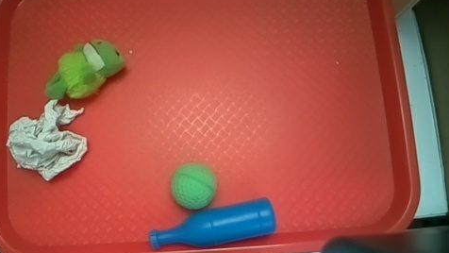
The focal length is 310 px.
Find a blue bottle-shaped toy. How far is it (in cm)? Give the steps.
Pixel: (215, 224)
Endpoints: (150, 239), (274, 215)
Span in the image = √((274 - 150)² + (239 - 215)²) = 126 px
Actual span ≈ 11.0 cm
Depth = focal length · actual span / span in the image = 310 · 11.0 / 126 = 27.1 cm
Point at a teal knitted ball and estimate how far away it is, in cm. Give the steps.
Pixel: (194, 185)
Endpoints: (193, 163), (193, 210)
Span in the image = 210 - 163 = 47 px
Actual span ≈ 4.1 cm
Depth = focal length · actual span / span in the image = 310 · 4.1 / 47 = 27.0 cm
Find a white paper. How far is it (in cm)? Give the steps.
Pixel: (47, 143)
Endpoints: (38, 118), (68, 168)
Span in the image = √((68 - 38)² + (168 - 118)²) = 58 px
Actual span ≈ 5.5 cm
Depth = focal length · actual span / span in the image = 310 · 5.5 / 58 = 29.4 cm
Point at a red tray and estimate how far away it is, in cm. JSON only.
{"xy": [297, 56], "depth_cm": 30.4}
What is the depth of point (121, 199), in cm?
29.0
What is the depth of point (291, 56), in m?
0.303
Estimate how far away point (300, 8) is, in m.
0.308
